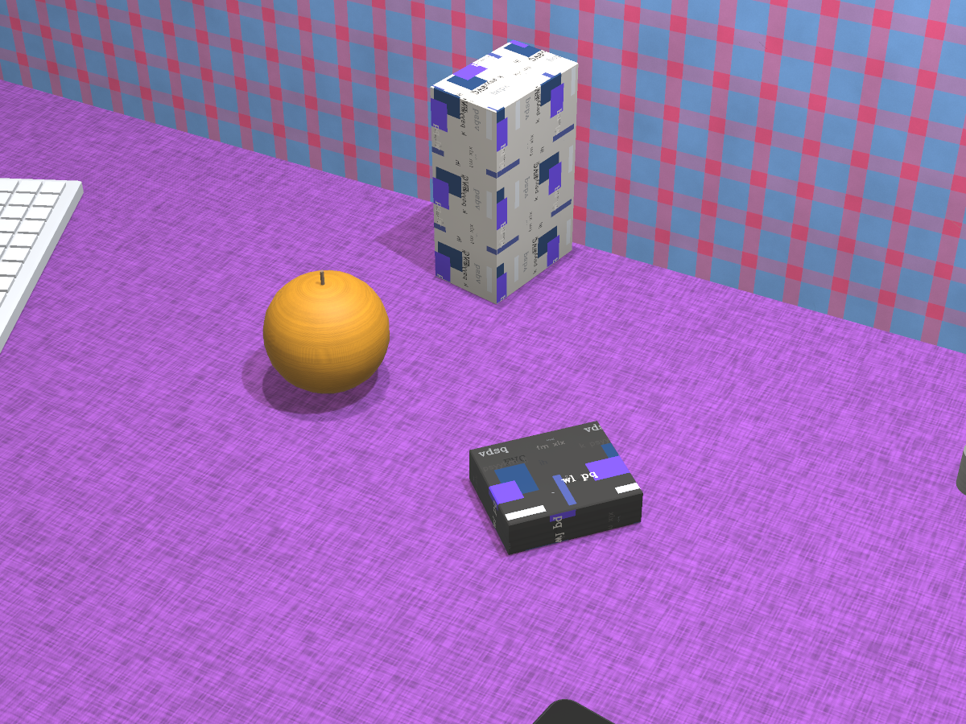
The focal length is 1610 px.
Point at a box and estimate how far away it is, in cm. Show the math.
Position in the image: (503, 168)
Endpoints: (503, 45), (503, 298)
Size in the image = 298 - 45 = 253 px
Physical size ≈ 18.0 cm
Depth = focal length · physical size / size in the image = 1610 · 18.0 / 253 = 114.5 cm
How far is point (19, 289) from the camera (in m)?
1.159
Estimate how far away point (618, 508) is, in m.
0.967
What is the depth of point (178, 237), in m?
1.237
